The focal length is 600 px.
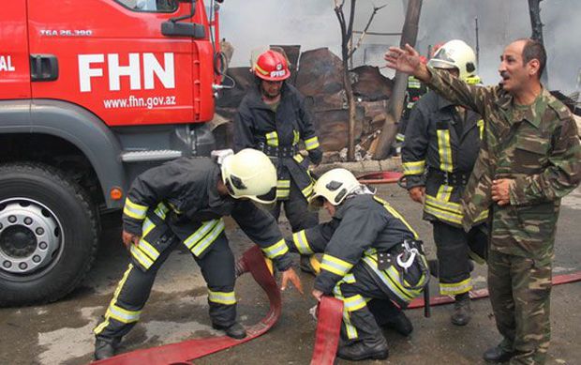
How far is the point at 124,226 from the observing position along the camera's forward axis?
339 cm

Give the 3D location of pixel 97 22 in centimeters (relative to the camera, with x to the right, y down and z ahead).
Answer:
(-126, -104, 396)

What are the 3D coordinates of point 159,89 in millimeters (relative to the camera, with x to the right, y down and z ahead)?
(-890, -631, 4117)

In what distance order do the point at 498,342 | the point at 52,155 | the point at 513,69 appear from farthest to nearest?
the point at 52,155, the point at 498,342, the point at 513,69

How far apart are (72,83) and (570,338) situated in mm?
3518

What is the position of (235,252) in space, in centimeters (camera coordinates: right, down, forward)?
(-47, 60, 516)

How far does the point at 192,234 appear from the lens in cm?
352

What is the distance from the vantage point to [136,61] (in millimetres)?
4031

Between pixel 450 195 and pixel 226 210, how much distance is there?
4.55ft

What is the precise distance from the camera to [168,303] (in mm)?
4203

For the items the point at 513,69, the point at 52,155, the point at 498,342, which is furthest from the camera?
the point at 52,155

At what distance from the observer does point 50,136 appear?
412cm

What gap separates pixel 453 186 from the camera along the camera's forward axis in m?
3.74

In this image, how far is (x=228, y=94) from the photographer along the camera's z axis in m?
7.87

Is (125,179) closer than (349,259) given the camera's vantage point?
No

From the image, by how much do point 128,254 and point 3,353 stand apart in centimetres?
169

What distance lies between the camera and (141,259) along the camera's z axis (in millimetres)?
3402

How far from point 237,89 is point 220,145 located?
4.83 feet

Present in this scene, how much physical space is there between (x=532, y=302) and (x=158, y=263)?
202 cm

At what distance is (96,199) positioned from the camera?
452cm

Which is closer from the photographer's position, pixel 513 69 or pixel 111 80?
pixel 513 69

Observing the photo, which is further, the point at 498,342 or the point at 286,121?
the point at 286,121

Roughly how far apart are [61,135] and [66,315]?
47.0 inches
